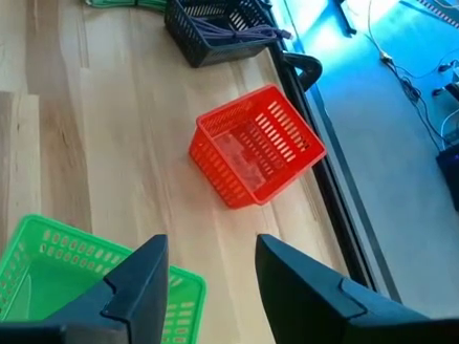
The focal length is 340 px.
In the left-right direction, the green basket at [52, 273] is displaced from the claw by 12 centimetres left.
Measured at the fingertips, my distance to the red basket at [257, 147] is 37 centimetres.
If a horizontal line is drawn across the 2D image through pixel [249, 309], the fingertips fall above it.
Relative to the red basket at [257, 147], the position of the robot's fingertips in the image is lower.
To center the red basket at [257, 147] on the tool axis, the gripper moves 9 centimetres right and 5 centimetres down.
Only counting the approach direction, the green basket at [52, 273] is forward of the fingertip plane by 14 centimetres.
